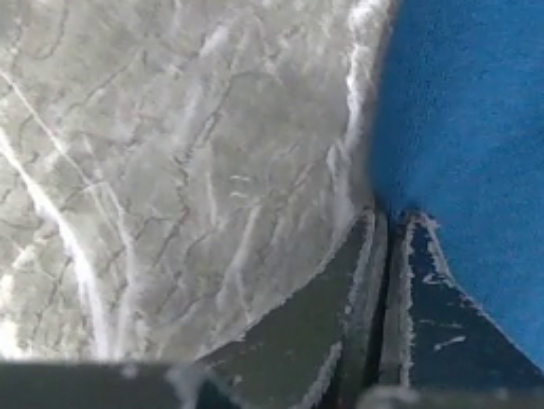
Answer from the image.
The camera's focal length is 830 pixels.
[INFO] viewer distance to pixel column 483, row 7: 13.8 cm.
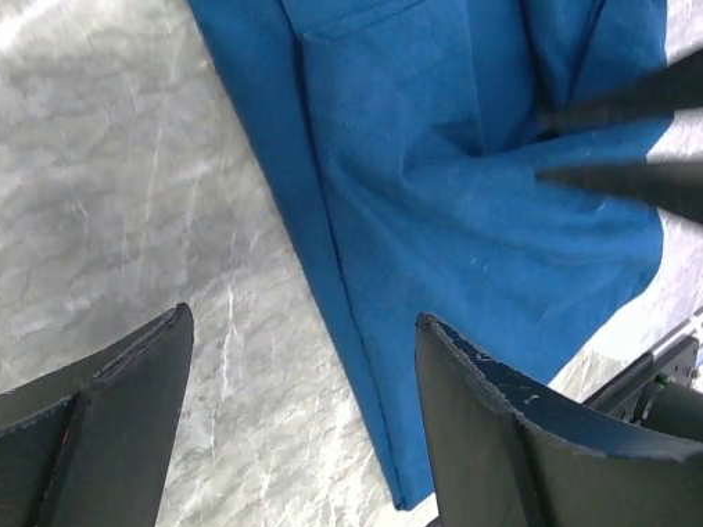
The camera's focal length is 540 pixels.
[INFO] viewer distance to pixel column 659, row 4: 27.3 cm.
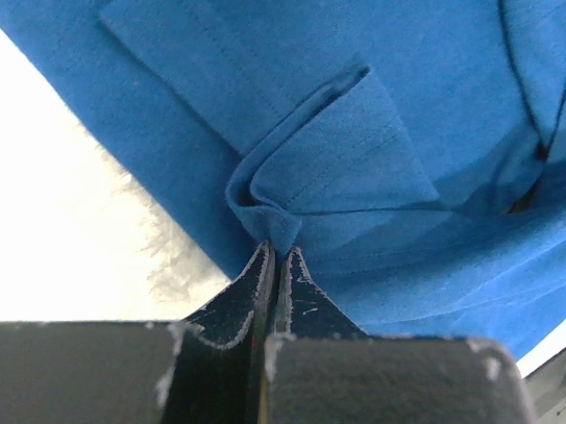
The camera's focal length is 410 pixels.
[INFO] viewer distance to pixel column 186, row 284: 15.9 cm.
